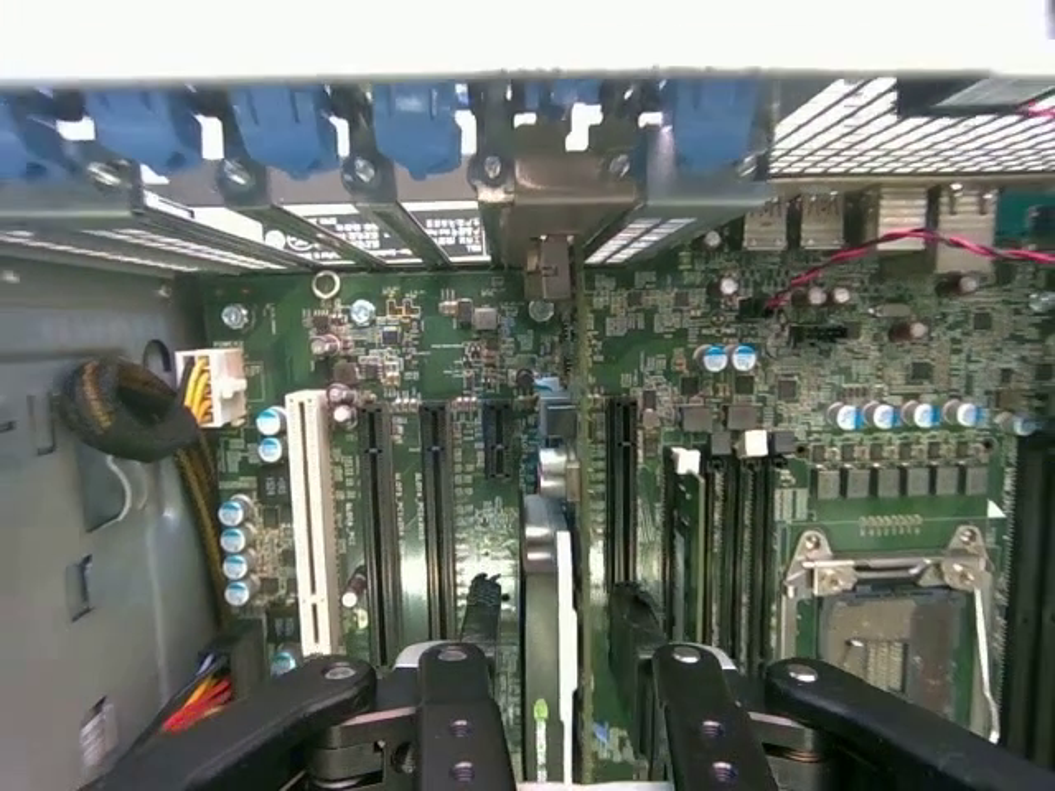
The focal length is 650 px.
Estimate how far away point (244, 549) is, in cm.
21.5
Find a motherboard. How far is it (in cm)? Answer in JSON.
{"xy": [788, 468], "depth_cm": 22.2}
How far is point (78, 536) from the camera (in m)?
0.160
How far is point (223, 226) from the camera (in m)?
0.130
